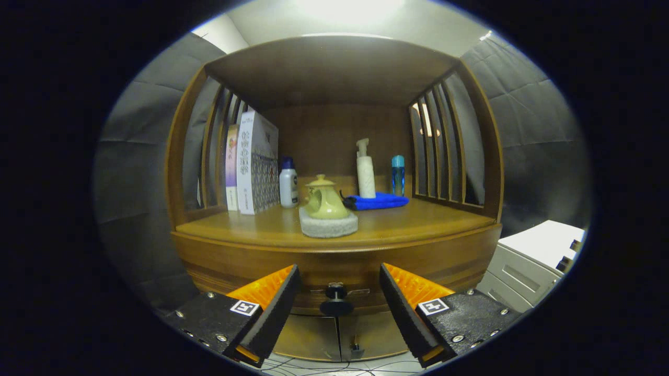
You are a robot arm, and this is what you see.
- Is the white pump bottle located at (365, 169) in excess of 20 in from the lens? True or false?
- false
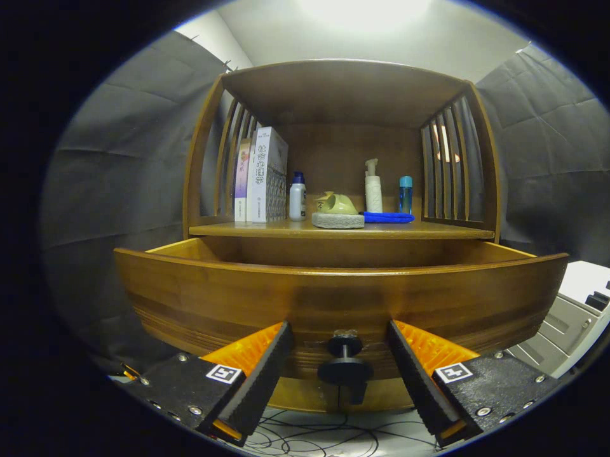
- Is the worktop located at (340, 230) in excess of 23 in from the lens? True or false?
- false
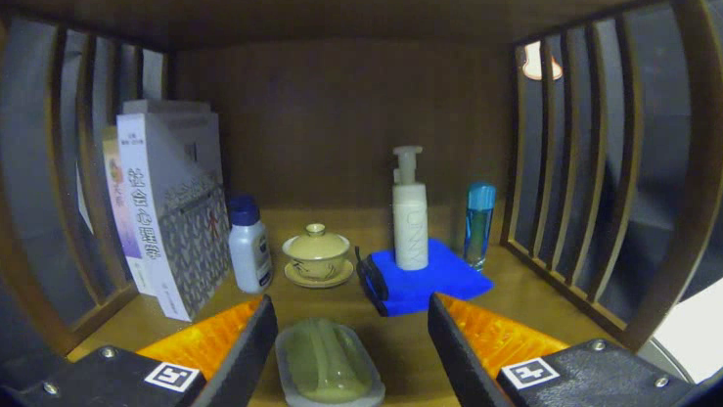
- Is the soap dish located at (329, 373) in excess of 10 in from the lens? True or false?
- false
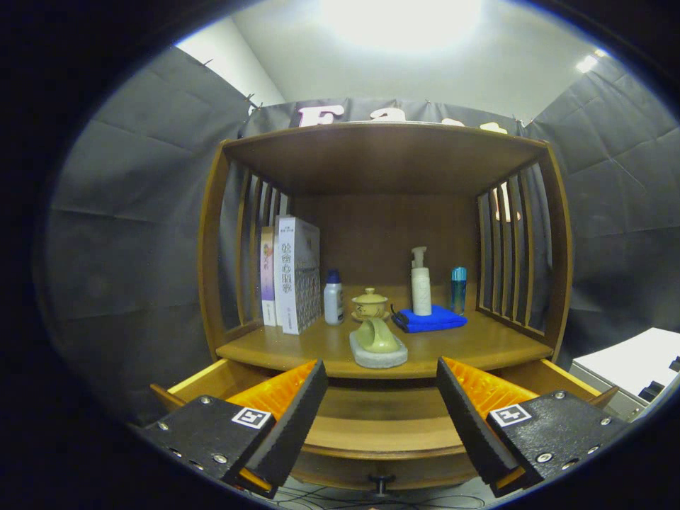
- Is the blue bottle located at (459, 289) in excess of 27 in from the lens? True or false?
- false
